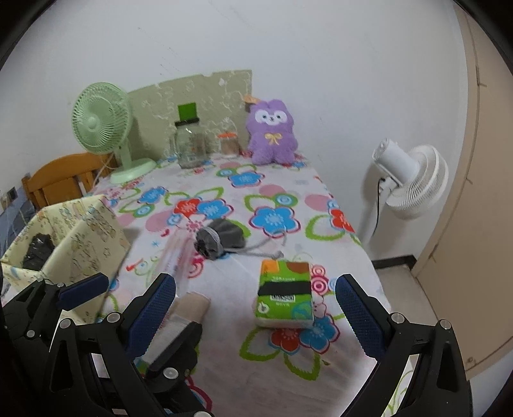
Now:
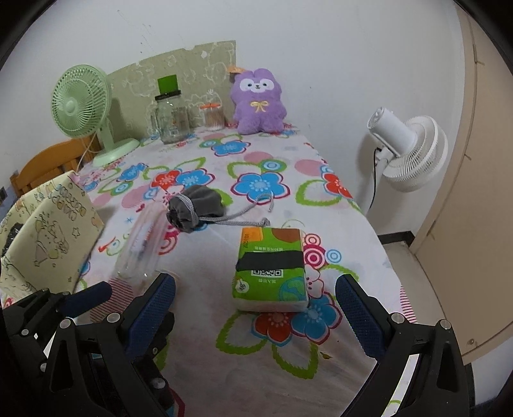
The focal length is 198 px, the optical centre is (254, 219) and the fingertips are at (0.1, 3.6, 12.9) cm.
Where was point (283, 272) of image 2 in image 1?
[295, 297]
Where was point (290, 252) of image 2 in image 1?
[301, 282]
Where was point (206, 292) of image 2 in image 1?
[231, 312]
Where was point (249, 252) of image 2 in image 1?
[268, 281]
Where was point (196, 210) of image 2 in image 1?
[222, 243]
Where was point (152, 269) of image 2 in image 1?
[182, 291]
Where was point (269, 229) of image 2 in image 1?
[284, 262]
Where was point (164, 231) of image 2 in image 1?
[191, 257]
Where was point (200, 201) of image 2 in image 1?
[225, 234]
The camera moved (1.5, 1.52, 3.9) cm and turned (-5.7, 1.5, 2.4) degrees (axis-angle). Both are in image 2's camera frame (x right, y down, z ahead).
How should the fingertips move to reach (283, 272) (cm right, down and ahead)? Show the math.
In image 1: (295, 297)
Lens distortion: small
Without the rotation = (295, 297) rotated by (5.7, -1.5, -2.4) degrees = (291, 273)
Shift in x = 291 - 283 = 8 px, too small to triangulate
Estimated depth ~ 14.1 cm
Right of the camera = (x - centre x) * depth / focal length = (283 - 254) * 14.1 / 198 = 2.1 cm
Down from the camera = (y - centre y) * depth / focal length = (272 - 219) * 14.1 / 198 = 3.8 cm
Offset = (right, down, depth) - fingertips = (2.1, 3.8, 14.1) - (0.1, 3.6, 12.9) = (2.0, 0.2, 1.2) cm
If I closed now, would that point be between the fingertips? maybe
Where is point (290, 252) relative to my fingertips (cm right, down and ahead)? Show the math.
In image 1: (301, 282)
Lens distortion: small
Without the rotation = (301, 282) rotated by (5.7, -1.5, -2.4) degrees = (297, 259)
Shift in x = 297 - 290 = 7 px, too small to triangulate
Estimated depth ~ 15.5 cm
Right of the camera = (x - centre x) * depth / focal length = (290 - 254) * 15.5 / 198 = 2.8 cm
Down from the camera = (y - centre y) * depth / focal length = (252 - 219) * 15.5 / 198 = 2.6 cm
Offset = (right, down, depth) - fingertips = (2.8, 2.6, 15.5) - (0.1, 3.6, 12.9) = (2.7, -1.0, 2.6) cm
If I closed now, would that point be between the fingertips? no
